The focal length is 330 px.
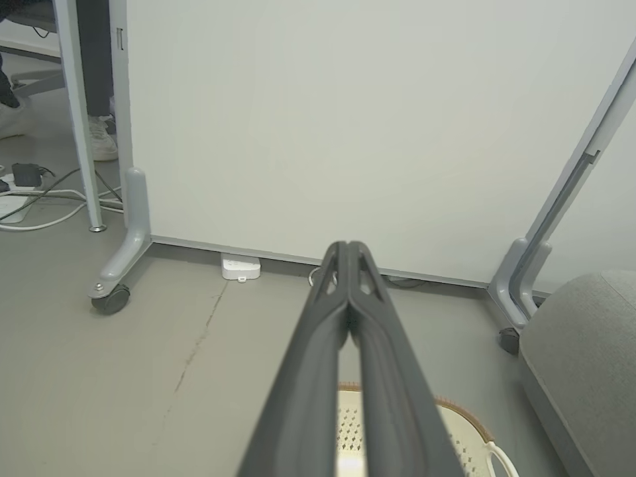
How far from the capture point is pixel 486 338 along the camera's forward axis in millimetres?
806

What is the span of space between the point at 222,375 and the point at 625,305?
702 millimetres

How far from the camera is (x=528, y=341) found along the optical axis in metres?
0.616

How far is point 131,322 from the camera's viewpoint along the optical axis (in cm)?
70.2

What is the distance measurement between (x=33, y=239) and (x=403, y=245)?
92.4 centimetres

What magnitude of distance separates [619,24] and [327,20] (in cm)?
57.7

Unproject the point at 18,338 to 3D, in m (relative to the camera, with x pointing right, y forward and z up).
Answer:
(-0.541, 0.632, -0.182)

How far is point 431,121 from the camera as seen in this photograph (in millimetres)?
657

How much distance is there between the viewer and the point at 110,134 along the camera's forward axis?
1.320m

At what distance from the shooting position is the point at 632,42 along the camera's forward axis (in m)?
0.553

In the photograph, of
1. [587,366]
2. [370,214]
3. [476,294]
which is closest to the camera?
[587,366]

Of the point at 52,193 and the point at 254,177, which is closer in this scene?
the point at 254,177

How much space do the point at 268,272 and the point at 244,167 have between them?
299 millimetres

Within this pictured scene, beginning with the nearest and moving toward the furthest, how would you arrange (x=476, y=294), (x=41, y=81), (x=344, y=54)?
1. (x=344, y=54)
2. (x=476, y=294)
3. (x=41, y=81)

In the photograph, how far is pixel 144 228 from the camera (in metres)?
0.800

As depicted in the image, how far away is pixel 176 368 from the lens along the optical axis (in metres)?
0.631

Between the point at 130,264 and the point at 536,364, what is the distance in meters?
0.859

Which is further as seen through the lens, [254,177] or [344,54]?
[254,177]

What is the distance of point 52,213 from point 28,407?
0.605 metres

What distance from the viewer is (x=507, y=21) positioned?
553 mm

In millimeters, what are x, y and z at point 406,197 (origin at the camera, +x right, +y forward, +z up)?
(211, 753, 98)

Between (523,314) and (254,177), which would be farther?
(523,314)

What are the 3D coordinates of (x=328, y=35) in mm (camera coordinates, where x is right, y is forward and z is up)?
(20, 586, 376)
